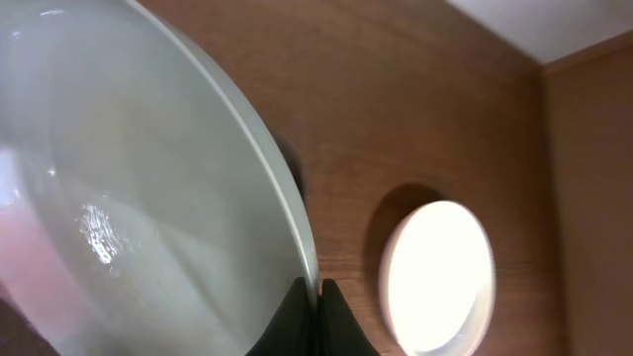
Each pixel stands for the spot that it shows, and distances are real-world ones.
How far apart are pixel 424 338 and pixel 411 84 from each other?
317mm

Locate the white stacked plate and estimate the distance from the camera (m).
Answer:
[439,277], 0.395 m

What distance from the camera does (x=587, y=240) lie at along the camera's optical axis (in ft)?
1.832

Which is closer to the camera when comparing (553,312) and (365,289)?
(365,289)

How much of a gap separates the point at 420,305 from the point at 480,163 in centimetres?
24.3

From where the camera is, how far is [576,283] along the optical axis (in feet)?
1.838

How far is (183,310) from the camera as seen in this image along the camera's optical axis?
0.140 metres

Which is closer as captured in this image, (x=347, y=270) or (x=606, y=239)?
(x=347, y=270)

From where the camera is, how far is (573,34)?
572 millimetres

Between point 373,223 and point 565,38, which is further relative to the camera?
point 565,38

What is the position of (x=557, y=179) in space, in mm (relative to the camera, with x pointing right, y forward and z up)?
(466, 607, -5)

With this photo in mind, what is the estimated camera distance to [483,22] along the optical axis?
559 millimetres

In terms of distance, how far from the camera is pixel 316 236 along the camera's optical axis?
1.031ft

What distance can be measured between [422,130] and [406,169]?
69 millimetres

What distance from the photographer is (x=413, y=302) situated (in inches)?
14.36

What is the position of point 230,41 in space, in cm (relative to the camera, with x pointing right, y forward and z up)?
(-7.9, 30.4, 12.9)

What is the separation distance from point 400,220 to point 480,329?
17.9cm

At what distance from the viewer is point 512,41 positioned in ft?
1.969
